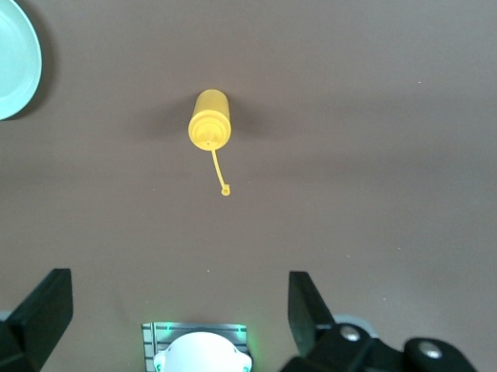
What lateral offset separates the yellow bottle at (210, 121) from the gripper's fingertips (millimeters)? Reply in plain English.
With respect to the gripper tips, the lateral displacement of the yellow bottle at (210, 121) is 16 millimeters to the right.
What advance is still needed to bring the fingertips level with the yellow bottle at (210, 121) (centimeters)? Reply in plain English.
The approach-axis offset between the TCP and the yellow bottle at (210, 121) is 25 centimeters.
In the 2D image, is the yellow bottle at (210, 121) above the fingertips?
Yes.
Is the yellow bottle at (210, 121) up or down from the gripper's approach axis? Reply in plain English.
To aim directly at the yellow bottle at (210, 121), the end effector must shift, in its own frame, up.
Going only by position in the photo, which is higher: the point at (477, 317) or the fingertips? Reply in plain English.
In the photo, the fingertips appear higher than the point at (477, 317).
